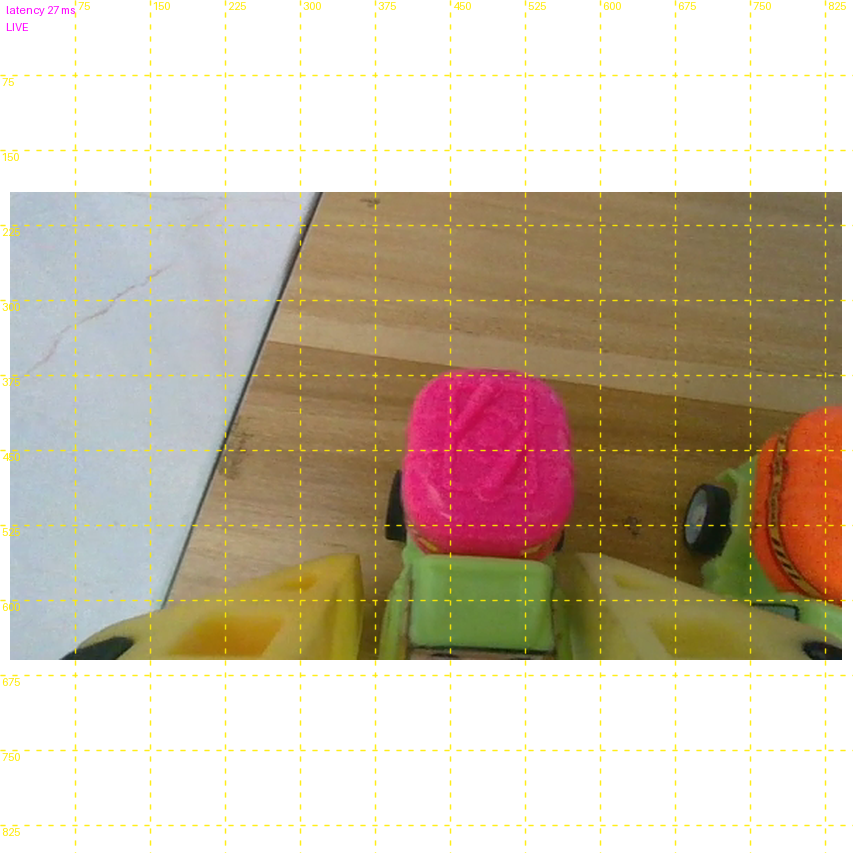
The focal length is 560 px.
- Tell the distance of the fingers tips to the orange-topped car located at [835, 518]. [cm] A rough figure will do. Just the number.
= 6
